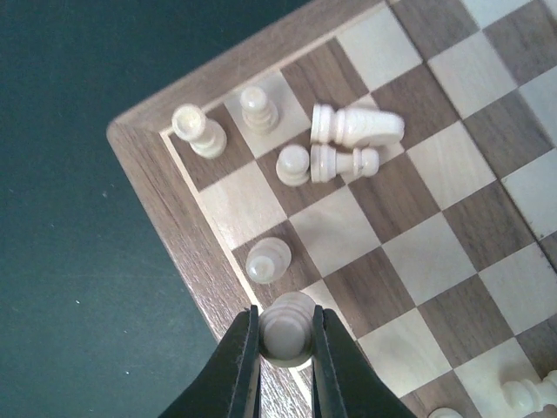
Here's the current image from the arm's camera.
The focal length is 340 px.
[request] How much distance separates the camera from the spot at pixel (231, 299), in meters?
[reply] It's 0.153 m away.
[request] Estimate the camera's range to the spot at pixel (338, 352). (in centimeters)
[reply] 6.6 cm from the camera.
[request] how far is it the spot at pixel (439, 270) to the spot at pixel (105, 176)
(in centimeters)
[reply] They're about 17.4 cm apart.
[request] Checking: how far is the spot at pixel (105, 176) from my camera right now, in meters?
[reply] Around 0.185 m.
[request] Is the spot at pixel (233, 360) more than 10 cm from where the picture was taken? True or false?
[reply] False.
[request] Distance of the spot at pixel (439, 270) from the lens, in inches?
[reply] Roughly 5.8 in from the viewpoint.
